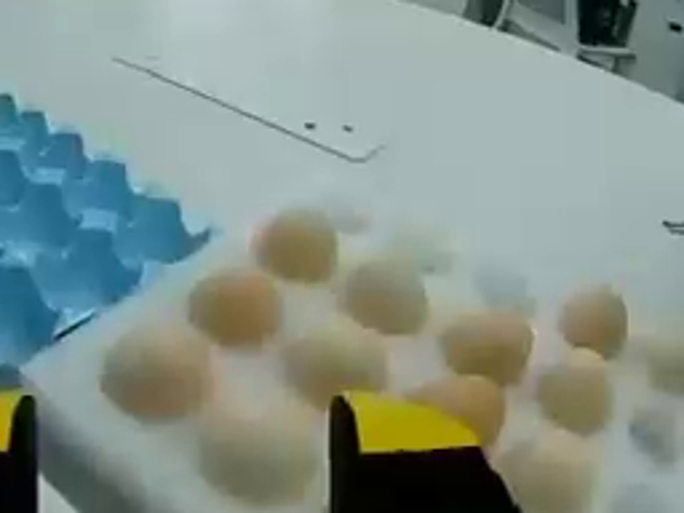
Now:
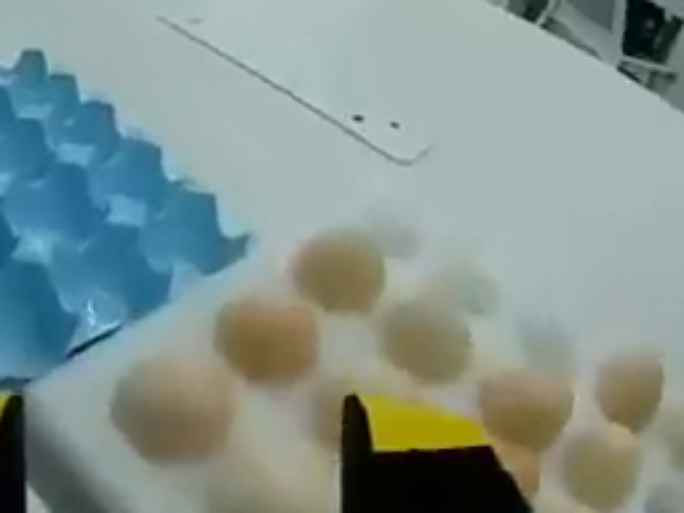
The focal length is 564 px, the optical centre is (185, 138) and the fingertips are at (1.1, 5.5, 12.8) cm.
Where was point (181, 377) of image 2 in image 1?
[159, 346]
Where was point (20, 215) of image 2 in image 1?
[2, 230]
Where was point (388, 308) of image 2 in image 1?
[346, 274]
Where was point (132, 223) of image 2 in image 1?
[104, 228]
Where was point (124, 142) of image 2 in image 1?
[92, 165]
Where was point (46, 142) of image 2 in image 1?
[22, 170]
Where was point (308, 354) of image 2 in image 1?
[274, 319]
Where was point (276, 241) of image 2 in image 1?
[237, 227]
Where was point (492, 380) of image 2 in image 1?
[452, 327]
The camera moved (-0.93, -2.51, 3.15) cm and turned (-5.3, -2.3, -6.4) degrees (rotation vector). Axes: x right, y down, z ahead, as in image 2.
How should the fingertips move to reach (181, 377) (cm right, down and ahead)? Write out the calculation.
In image 1: (159, 346)
Lens distortion: noticeable, but triangulation still works here
Corrected for the turn = (159, 346) rotated by (5.3, 2.3, 6.4) degrees = (163, 286)
Disparity in y = 286 - 377 = -91 px
Pixels from centre = 286 - 138 = 148 px
Depth = (focal length * move down - pixels from centre * move ahead) / disparity = (564 * (-2.51) - 148 * 3.15) / (-91) = (-1415.64 - 466.2) / (-91) = -1881.84 / (-91) = 20.7 cm
Right of the camera ≈ -0.2 cm
Down from the camera ≈ 9.4 cm
From the fingertips = (right, down, depth) - fingertips = (-0.2, 9.4, 20.7) - (1.1, 5.5, 12.8) = (-1.3, 3.9, 7.9) cm
If I closed now, would that point be between the fingertips? no
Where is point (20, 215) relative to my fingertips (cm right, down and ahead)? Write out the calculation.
In image 1: (2, 230)
Lens distortion: small
Corrected for the turn = (2, 230) rotated by (5.3, 2.3, 6.4) degrees = (22, 157)
Disparity in y = 157 - 215 = -58 px
Pixels from centre = 157 - 138 = 19 px
Depth = (focal length * move down - pixels from centre * move ahead) / disparity = (564 * (-2.51) - 19 * 3.15) / (-58) = (-1415.64 - 59.85) / (-58) = -1475.49 / (-58) = 25.4 cm
Right of the camera ≈ -7.8 cm
Down from the camera ≈ 3.6 cm
From the fingertips = (right, down, depth) - fingertips = (-7.8, 3.6, 25.4) - (1.1, 5.5, 12.8) = (-8.9, -1.9, 12.6) cm
If I closed now, would that point be between the fingertips? no
